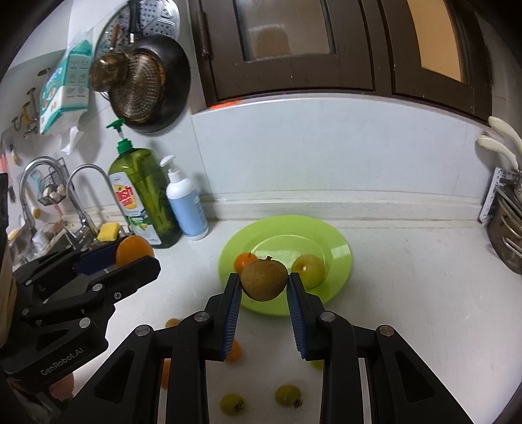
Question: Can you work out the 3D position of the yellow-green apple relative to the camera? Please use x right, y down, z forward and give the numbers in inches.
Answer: [2.5, 2.4, 10.3]

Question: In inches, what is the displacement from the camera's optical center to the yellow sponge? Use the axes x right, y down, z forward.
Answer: [-19.2, 0.9, 19.6]

